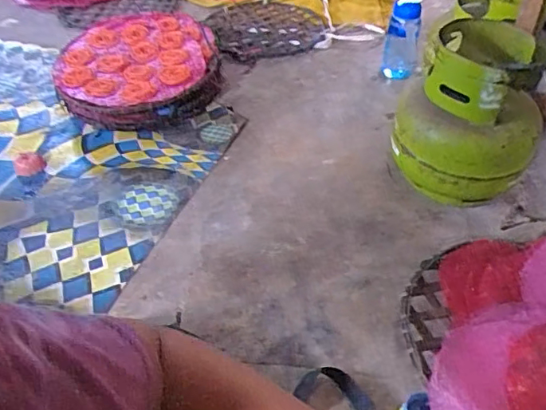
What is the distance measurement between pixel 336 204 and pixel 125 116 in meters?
0.53

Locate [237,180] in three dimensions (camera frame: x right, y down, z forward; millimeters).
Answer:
(-75, -51, 1135)

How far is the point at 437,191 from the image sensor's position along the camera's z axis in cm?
100.4

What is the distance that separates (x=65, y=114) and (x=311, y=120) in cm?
61.4

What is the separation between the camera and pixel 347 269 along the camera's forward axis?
3.086 feet

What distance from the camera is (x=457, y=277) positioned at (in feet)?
2.93

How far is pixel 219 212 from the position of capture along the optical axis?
41.91 inches

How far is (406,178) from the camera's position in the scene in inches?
43.43

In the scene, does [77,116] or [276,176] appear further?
[77,116]

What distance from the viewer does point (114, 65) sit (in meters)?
1.37

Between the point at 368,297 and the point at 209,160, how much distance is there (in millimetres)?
475

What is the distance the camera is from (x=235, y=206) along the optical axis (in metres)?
1.07

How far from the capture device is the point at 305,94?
1.38 metres

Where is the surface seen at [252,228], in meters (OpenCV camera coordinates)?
(-0.039, 0.044, 1.024)

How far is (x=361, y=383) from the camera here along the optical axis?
0.78m

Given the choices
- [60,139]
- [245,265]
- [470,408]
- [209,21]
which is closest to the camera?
[470,408]

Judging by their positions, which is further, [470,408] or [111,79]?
[111,79]

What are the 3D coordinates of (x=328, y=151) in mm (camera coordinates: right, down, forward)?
(124, -120, 1217)

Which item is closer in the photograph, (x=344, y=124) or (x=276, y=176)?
(x=276, y=176)

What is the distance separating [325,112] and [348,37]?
14.68 inches

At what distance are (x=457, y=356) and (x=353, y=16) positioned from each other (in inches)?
51.71

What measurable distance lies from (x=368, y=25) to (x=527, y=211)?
2.633 feet

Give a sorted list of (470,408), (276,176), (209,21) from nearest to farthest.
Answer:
(470,408), (276,176), (209,21)
